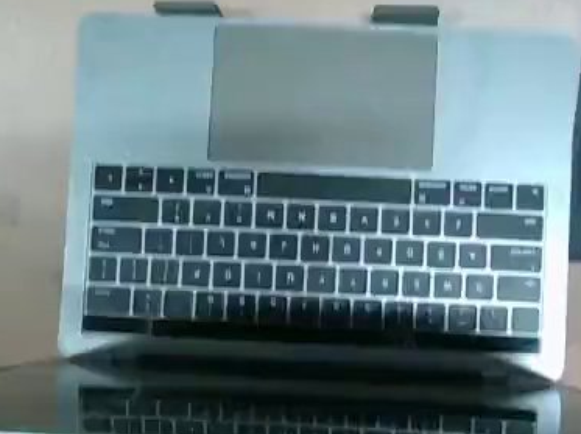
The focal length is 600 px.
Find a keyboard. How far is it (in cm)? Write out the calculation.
Position in the image: (214, 252)
Edges: (89, 247), (540, 268)
Size in the image = sqrt((540 - 89)**2 + (268 - 247)**2) = 451 px
Physical size ~ 27.1 cm
Distance = focal length * physical size / size in the image = 600 * 27.1 / 451 = 36.1 cm
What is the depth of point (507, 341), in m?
0.359
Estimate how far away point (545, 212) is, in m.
0.362
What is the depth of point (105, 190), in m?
0.362
